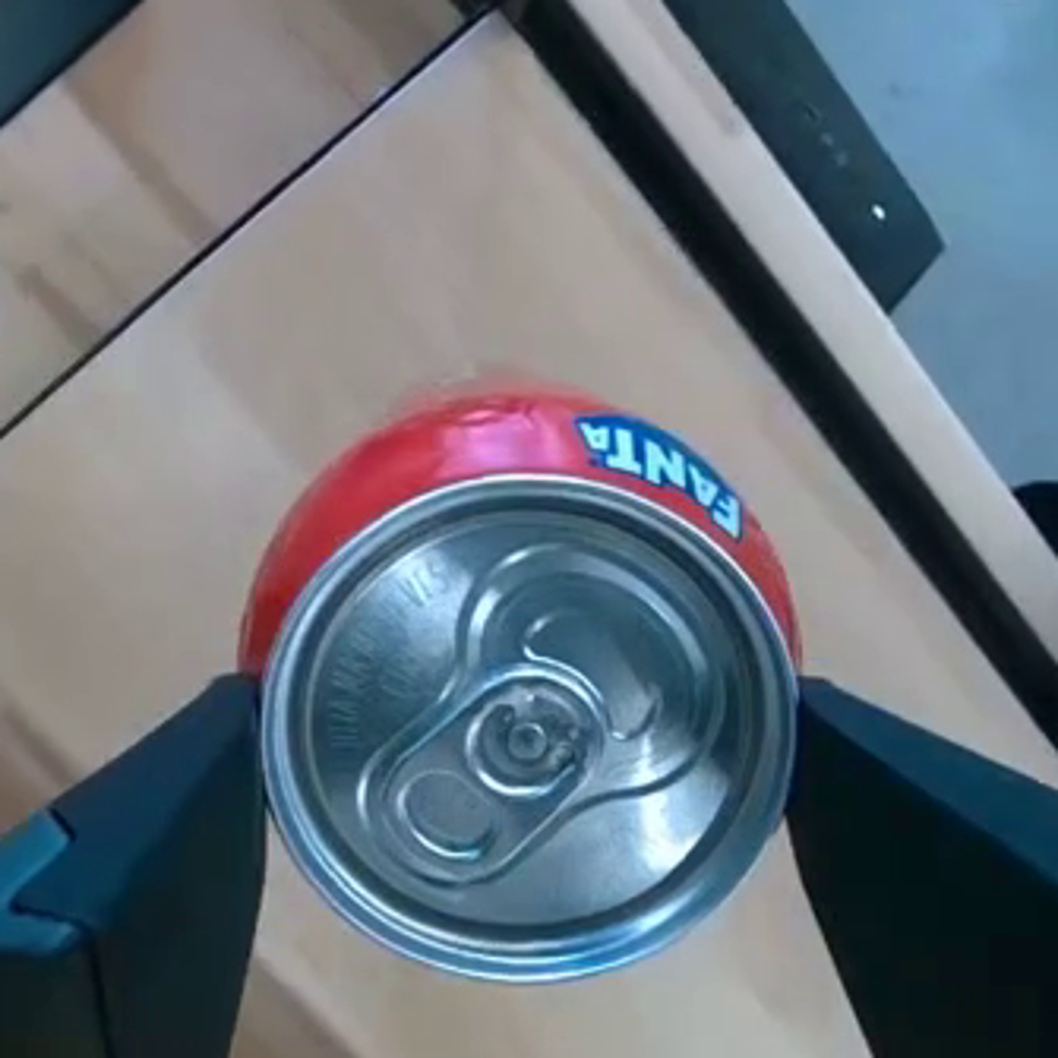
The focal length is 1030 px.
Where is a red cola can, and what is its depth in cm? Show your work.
Location: (519, 620)
Opposite edges: (467, 392), (587, 974)
Size in pixels = √((587 − 467)² + (974 − 392)²) = 594 px
True size ≈ 5.9 cm
Depth = focal length × true size / size in pixels = 1030 × 5.9 / 594 = 10.2 cm
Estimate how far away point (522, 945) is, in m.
0.102
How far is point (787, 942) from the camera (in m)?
0.283
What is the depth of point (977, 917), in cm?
7.2
